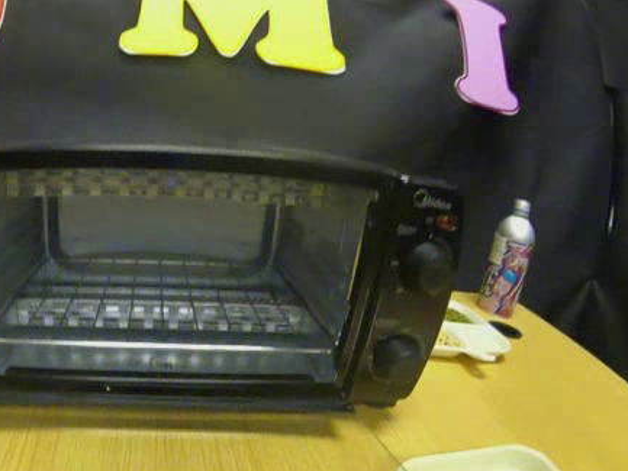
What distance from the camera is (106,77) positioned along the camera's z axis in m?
0.56

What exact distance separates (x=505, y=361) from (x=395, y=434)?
229 millimetres

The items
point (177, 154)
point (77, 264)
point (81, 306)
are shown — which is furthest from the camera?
point (77, 264)

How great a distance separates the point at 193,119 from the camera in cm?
60.7

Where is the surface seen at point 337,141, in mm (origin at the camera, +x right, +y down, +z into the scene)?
(42, -161, 689)

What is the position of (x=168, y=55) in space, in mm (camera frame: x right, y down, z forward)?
(-171, -293, 585)

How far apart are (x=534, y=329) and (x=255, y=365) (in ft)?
1.54

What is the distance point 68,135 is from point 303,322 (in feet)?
1.40

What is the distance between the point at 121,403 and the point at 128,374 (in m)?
0.02

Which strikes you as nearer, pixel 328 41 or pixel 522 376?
pixel 522 376

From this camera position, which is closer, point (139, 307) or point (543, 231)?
point (139, 307)

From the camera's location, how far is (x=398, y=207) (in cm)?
27.9

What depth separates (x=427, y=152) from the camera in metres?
0.75

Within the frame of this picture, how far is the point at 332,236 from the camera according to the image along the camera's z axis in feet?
1.12

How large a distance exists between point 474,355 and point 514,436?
0.394 feet

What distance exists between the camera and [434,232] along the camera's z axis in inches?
11.36

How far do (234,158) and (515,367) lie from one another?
15.59 inches

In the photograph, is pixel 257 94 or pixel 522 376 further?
pixel 257 94

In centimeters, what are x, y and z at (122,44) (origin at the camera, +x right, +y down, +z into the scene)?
(-22.6, -31.5, 55.7)

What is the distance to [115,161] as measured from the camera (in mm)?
224

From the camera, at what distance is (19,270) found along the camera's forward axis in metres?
0.32

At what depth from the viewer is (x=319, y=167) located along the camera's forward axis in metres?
0.26

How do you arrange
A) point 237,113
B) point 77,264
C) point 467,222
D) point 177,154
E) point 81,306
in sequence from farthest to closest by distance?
1. point 467,222
2. point 237,113
3. point 77,264
4. point 81,306
5. point 177,154
